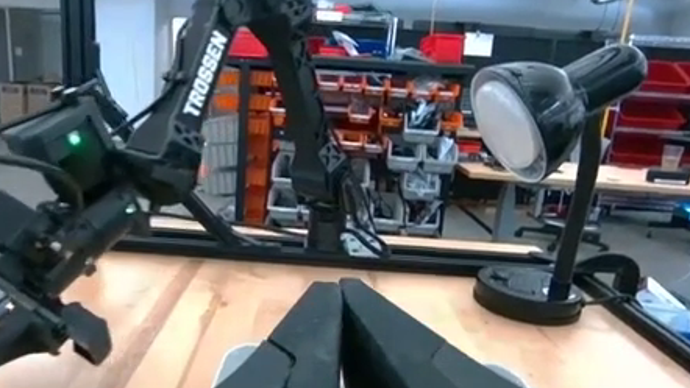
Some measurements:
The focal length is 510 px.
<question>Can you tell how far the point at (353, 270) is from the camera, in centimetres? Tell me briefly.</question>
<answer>In this image, the depth of the point at (353, 270) is roughly 71.0 cm.</answer>
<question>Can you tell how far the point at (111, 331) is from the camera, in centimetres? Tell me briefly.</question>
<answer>In this image, the depth of the point at (111, 331) is roughly 47.5 cm.</answer>
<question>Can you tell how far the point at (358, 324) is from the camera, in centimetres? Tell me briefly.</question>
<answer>In this image, the depth of the point at (358, 324) is roughly 8.2 cm.</answer>
